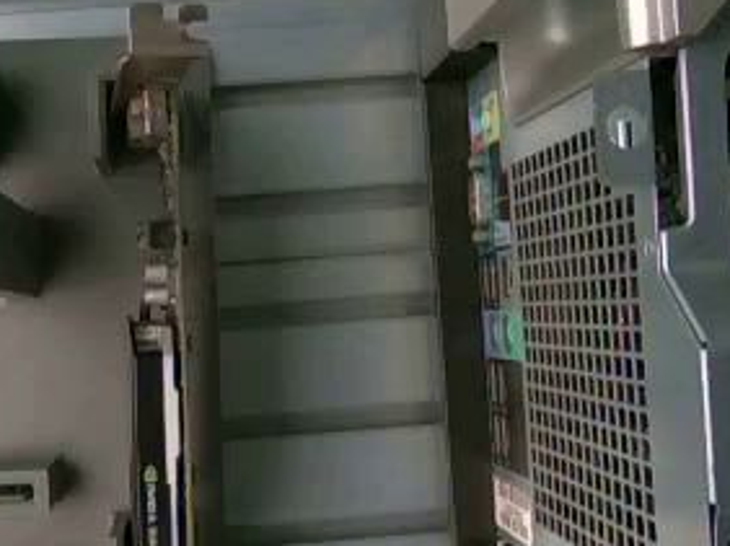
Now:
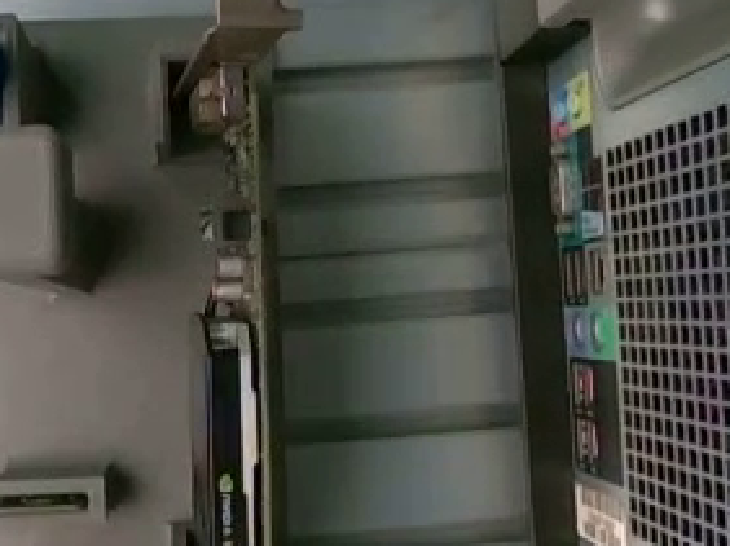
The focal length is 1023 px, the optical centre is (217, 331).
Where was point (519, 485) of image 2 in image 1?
[442, 478]
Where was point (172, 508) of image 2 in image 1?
[113, 498]
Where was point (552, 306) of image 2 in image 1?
[470, 310]
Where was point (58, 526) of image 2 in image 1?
[5, 515]
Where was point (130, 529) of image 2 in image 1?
[74, 518]
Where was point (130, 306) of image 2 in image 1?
[76, 309]
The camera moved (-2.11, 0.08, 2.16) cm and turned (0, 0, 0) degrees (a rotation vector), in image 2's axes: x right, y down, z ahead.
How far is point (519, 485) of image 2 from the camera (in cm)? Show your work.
In image 1: (442, 478)
Lens distortion: small
Corrected for the turn = (442, 478) rotated by (0, 0, 0) degrees = (442, 478)
Disparity in x = 442 − 519 = -77 px
Pixels from centre = 442 − 217 = 225 px
Depth = (focal length × move right − pixels from centre × move ahead) / disparity = (1023 × (-2.11) − 225 × 2.16) / (-77) = (-2158.53 − 486) / (-77) = -2644.53 / (-77) = 34.3 cm
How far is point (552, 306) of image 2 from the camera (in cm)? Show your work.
In image 1: (470, 310)
Lens distortion: small
Corrected for the turn = (470, 310) rotated by (0, 0, 0) degrees = (470, 310)
Disparity in x = 470 − 552 = -82 px
Pixels from centre = 470 − 217 = 253 px
Depth = (focal length × move right − pixels from centre × move ahead) / disparity = (1023 × (-2.11) − 253 × 2.16) / (-82) = (-2158.53 − 546.48) / (-82) = -2705.01 / (-82) = 33.0 cm
